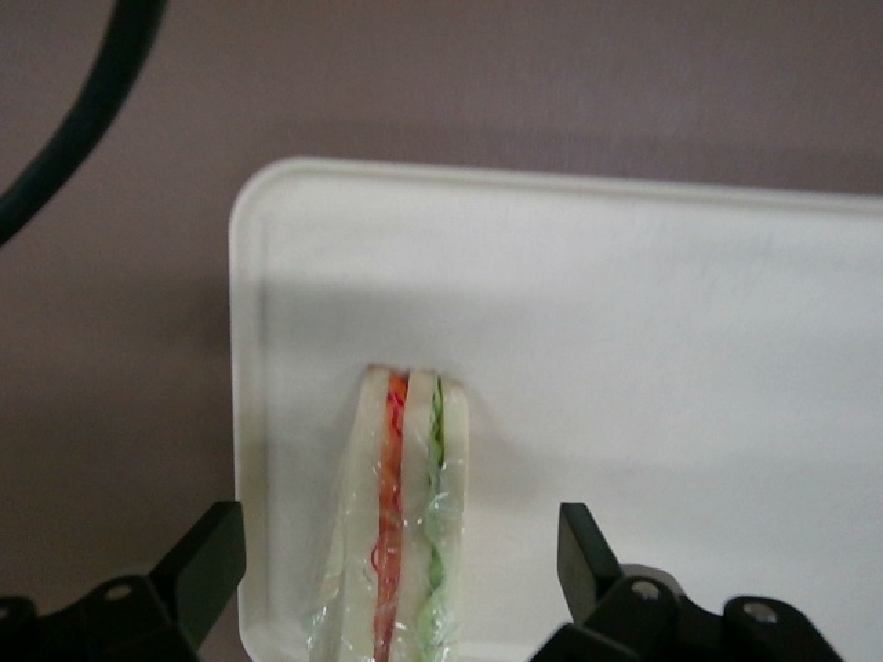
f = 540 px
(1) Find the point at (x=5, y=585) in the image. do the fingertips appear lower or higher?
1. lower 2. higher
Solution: 2
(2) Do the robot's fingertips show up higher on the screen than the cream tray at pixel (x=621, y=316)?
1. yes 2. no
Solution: 2
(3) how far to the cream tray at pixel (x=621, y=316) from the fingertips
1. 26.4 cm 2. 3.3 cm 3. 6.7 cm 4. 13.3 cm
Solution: 4
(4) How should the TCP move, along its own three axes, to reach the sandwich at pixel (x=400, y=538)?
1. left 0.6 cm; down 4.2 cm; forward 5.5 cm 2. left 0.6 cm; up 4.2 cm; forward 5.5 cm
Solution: 1
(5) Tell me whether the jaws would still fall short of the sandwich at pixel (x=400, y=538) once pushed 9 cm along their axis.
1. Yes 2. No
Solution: 2
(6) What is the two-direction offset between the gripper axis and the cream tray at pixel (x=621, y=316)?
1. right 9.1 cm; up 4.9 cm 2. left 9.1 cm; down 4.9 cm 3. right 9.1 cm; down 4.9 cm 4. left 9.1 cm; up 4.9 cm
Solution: 1
